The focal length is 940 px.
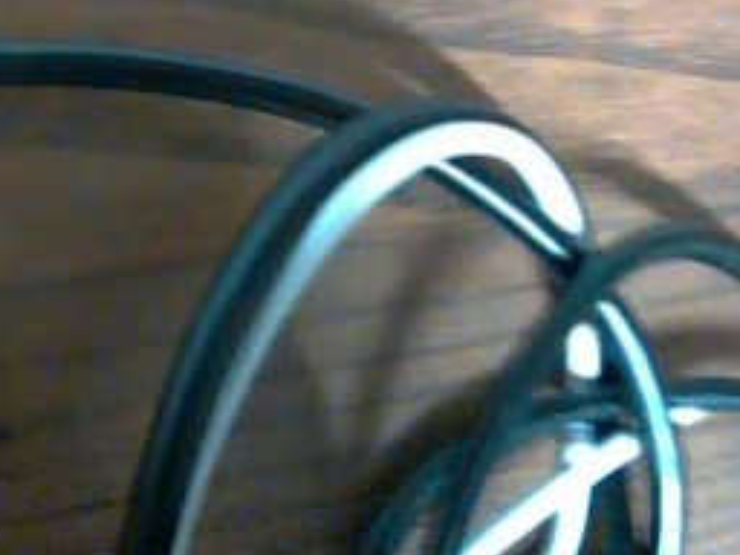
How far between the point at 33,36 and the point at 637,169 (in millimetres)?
81

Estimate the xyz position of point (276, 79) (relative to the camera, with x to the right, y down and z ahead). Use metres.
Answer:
(-0.011, -0.023, 0.110)

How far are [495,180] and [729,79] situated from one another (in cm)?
4.6

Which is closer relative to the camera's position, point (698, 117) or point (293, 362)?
point (293, 362)

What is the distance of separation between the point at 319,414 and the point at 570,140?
0.05 m

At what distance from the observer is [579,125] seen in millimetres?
130

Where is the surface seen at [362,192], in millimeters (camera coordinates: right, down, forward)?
(-1, -10, 109)

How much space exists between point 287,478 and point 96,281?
32 millimetres

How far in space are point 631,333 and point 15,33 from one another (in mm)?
81

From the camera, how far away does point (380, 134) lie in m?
0.11

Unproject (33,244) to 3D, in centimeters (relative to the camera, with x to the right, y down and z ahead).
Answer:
(-3.6, -0.4, 9.8)

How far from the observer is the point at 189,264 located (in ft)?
0.35

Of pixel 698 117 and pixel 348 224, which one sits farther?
pixel 698 117

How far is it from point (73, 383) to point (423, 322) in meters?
0.04

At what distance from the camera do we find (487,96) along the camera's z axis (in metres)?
0.12

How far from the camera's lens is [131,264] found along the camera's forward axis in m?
0.10

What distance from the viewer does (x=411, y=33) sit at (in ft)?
0.39

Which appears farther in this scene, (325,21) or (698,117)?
(698,117)

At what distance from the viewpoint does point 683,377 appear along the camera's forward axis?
13.6 centimetres

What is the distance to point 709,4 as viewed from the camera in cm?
14.1

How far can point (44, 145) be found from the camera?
0.325 ft
